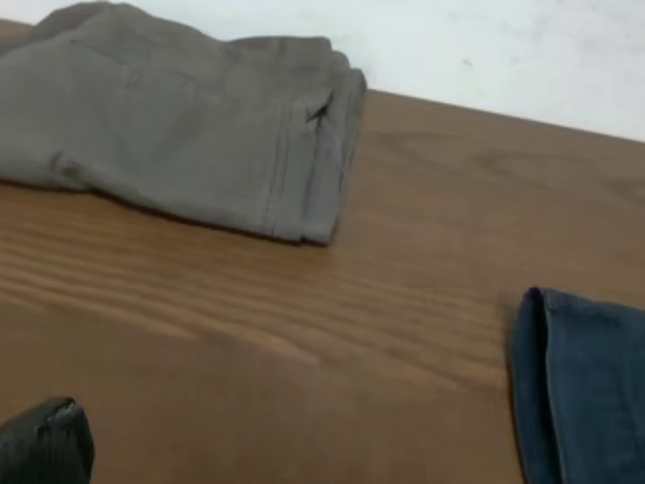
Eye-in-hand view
Is point (570, 264) nearer to the camera than point (70, 441), or the other way round?

Point (70, 441).

At what distance from the camera does point (237, 270) appear?

37.0cm.

How much is the distance from point (133, 433) to point (366, 429)?

9.8cm.

What depth would a depth sensor at the camera report for point (366, 429)?

29.2cm.

